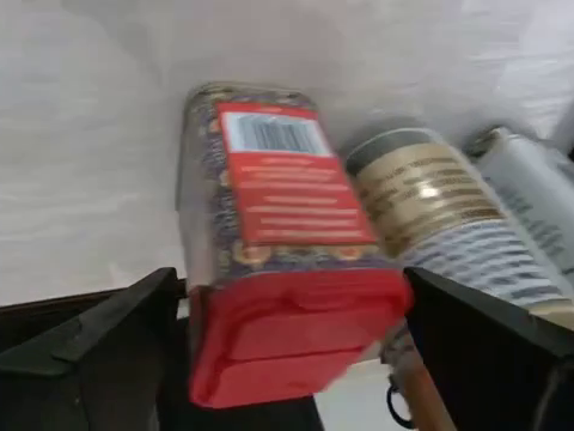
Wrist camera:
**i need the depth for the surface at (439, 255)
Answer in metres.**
~0.119m

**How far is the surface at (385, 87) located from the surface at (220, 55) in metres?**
~0.064m

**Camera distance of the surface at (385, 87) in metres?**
~0.149m

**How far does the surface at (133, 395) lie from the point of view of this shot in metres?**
~0.075m

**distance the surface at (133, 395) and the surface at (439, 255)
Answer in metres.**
~0.091m

